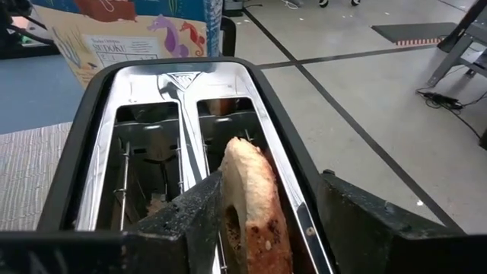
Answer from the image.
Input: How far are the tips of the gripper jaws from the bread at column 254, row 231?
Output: 2.6 centimetres.
